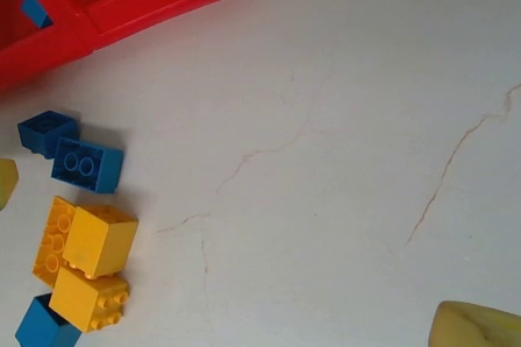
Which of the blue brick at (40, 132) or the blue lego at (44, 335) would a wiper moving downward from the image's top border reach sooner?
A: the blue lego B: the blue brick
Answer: B
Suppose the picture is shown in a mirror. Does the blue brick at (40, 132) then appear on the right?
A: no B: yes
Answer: B
